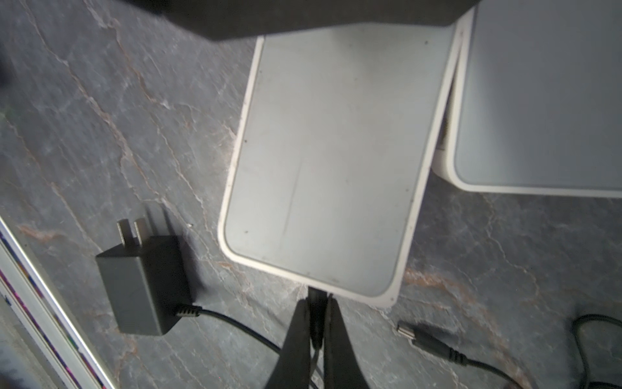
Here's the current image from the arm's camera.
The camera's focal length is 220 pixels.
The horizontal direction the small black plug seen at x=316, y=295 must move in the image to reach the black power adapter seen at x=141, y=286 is left.
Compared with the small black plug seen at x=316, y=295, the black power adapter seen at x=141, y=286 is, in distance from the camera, farther.
